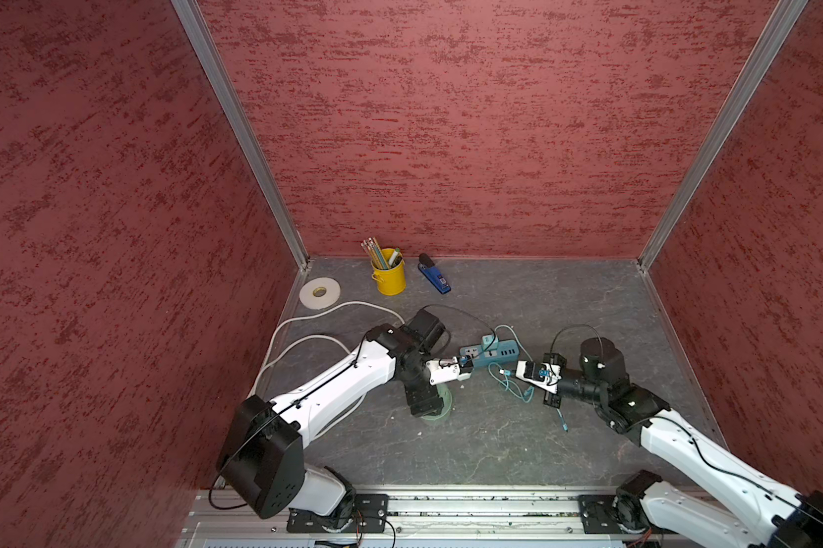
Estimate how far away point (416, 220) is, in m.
1.14
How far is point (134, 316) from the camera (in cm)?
62.0
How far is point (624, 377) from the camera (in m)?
0.62
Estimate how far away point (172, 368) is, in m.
0.70
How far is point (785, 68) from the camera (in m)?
0.74
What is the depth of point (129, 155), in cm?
60.9
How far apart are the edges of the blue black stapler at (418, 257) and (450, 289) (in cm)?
15.8
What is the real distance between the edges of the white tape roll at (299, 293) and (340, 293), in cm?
13.4
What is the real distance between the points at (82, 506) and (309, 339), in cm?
49.2
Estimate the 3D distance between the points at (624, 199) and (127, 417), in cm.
125.9
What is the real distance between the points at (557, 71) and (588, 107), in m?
0.12
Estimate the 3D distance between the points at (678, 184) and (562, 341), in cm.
56.7
